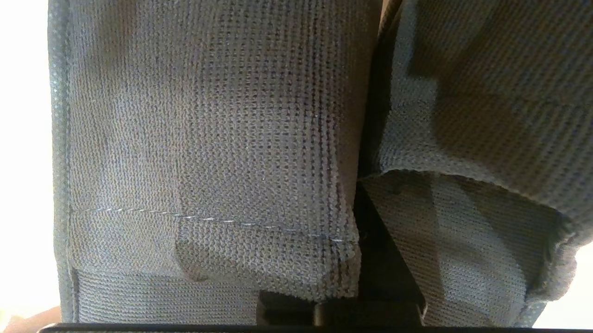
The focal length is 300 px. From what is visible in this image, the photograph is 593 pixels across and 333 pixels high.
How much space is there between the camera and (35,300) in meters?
0.461
